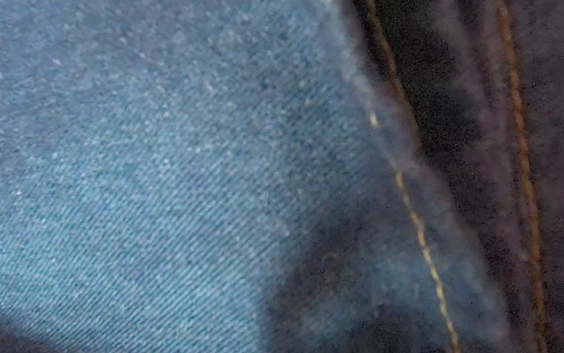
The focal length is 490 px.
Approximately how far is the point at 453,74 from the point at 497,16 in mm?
11

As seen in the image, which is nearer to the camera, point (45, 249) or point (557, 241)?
point (557, 241)

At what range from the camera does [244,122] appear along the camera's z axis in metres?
0.097

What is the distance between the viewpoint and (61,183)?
0.118 meters

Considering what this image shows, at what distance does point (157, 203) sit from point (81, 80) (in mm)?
29

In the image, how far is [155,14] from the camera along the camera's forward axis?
9.3cm

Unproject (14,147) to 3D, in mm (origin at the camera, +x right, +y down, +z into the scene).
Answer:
(-61, -7, 120)

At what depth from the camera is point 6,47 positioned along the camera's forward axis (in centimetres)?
11.3

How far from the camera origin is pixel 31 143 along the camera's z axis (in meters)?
0.117

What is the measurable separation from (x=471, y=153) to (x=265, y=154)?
39 millimetres

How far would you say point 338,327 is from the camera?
0.103 metres

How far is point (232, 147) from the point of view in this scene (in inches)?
3.94

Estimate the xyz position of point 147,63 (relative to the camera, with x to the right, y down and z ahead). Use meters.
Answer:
(-0.026, -0.021, 0.099)

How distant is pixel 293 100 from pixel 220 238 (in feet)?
0.108

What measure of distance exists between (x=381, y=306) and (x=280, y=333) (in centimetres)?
2.3

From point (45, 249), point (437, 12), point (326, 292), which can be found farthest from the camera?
point (45, 249)

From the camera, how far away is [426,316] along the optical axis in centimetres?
9.3

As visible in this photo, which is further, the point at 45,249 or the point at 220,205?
the point at 45,249

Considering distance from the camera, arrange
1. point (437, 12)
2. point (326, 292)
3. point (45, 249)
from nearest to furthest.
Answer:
point (437, 12) → point (326, 292) → point (45, 249)

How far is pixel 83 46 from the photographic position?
0.103 meters

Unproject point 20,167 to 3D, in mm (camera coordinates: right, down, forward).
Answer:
(-60, -3, 121)

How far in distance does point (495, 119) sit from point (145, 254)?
8.0 cm

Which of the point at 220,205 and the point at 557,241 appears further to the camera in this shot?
the point at 220,205
